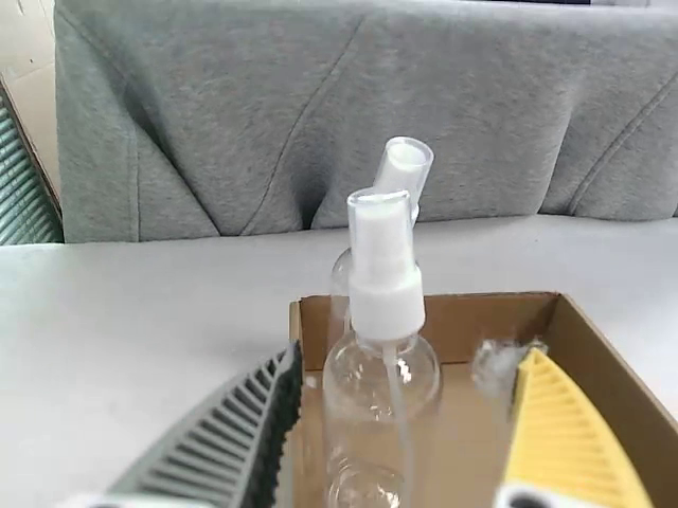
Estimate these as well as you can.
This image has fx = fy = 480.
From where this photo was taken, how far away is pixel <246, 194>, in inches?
18.0 inches
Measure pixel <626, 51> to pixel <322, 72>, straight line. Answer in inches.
9.6 inches
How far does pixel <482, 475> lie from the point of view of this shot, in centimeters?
24.3 centimeters
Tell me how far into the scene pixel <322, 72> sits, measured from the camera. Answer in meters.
0.380 meters
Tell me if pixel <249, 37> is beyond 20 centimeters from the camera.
yes
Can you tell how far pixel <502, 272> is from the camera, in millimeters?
415 millimeters
